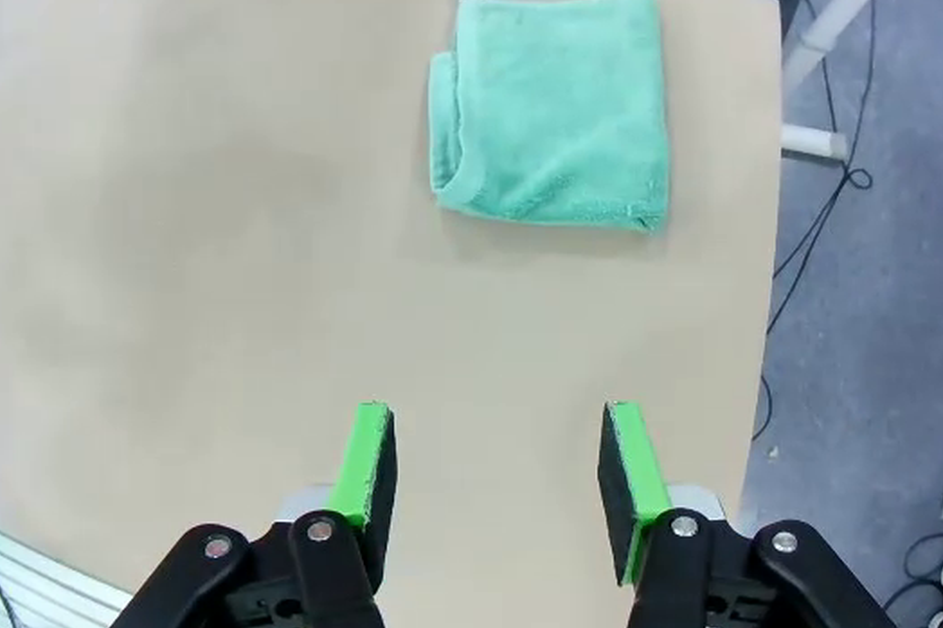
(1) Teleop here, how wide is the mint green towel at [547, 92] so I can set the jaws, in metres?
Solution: 0.175 metres
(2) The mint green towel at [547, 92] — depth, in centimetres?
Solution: 47.5 centimetres
